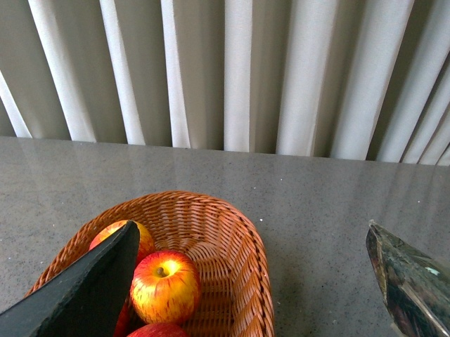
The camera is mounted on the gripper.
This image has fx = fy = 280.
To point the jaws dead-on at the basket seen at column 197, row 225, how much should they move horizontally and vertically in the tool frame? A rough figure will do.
The sideways and vertical offset from the gripper's axis to the basket seen at column 197, row 225 is 5 centimetres to the left and 20 centimetres down.
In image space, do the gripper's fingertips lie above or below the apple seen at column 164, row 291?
In the photo, the gripper's fingertips are above the apple seen at column 164, row 291.
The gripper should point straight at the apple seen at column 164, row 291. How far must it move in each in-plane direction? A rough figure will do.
For a straight-on approach to the apple seen at column 164, row 291, shift the end effector 6 centimetres to the left and 16 centimetres down.
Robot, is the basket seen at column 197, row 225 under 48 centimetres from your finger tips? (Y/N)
Y
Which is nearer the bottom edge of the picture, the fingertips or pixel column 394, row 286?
Pixel column 394, row 286 is nearer the bottom of the picture than the fingertips.
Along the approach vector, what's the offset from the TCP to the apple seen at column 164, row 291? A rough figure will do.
The remaining forward travel before the fingers are even with the apple seen at column 164, row 291 is 9 centimetres.
